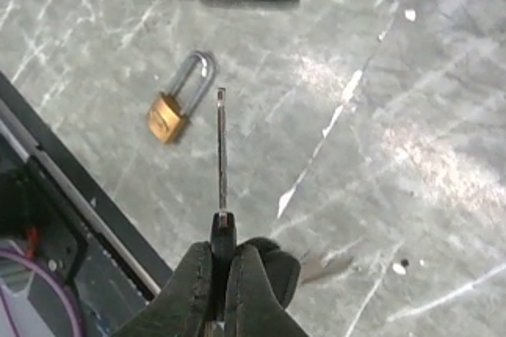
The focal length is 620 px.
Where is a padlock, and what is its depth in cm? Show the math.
Location: (166, 116)
Edges: (156, 137), (206, 52)
Span in the image = √((206 - 156)² + (137 - 52)²) = 99 px
Real span ≈ 7.4 cm
Distance = focal length × real span / span in the image = 620 × 7.4 / 99 = 46.3 cm
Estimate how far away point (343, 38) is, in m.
0.365
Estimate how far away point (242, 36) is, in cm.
41.5
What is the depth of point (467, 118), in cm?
32.2
